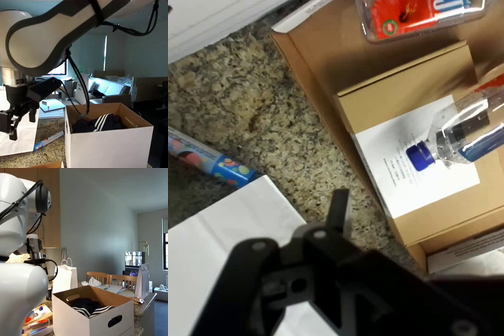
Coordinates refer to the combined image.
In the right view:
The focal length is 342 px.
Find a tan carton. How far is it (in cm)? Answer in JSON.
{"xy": [412, 88], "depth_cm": 41.0}
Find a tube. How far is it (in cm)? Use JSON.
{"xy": [176, 140], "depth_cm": 47.6}
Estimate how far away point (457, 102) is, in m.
0.386
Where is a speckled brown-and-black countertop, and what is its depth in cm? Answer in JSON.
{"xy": [286, 131], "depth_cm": 48.8}
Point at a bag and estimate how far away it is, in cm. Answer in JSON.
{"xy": [184, 266], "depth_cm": 31.4}
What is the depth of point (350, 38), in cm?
42.5
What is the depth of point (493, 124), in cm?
37.2
